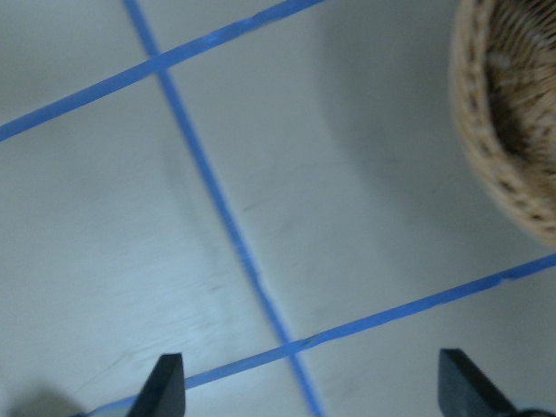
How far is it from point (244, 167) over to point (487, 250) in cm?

~19 cm.

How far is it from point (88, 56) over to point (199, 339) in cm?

~23 cm.

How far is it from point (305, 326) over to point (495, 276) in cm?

~15 cm.

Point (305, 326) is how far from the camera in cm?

~33 cm.

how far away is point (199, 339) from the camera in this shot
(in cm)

~34 cm.

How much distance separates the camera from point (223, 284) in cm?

~33 cm.

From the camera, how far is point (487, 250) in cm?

~31 cm.

